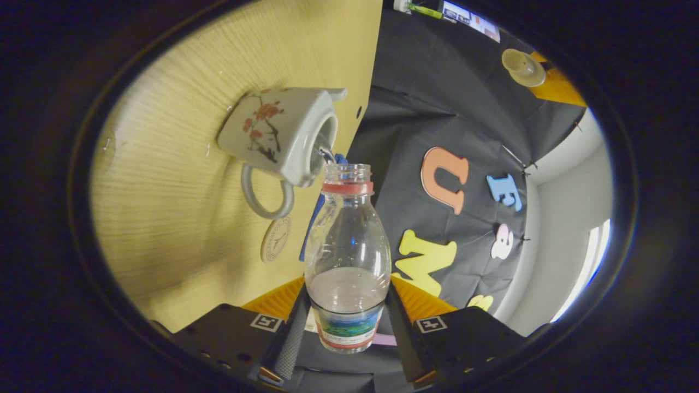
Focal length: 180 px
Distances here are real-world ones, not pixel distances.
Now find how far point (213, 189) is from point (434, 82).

101.3 centimeters

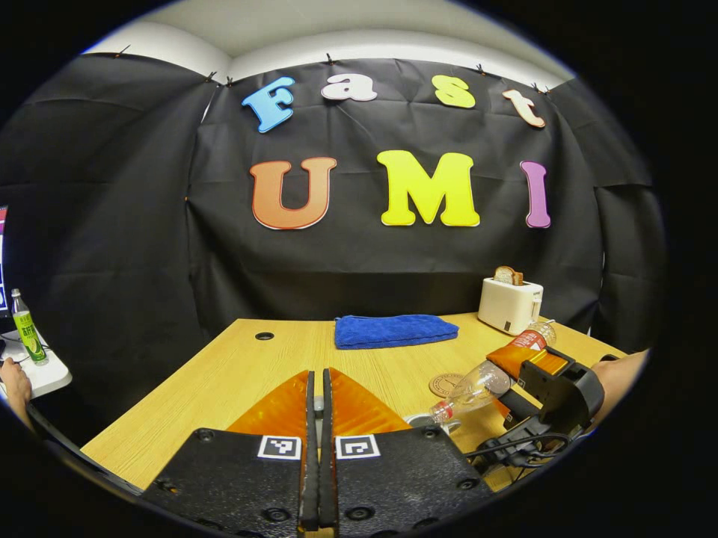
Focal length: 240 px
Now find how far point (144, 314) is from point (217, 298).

28.4 centimeters

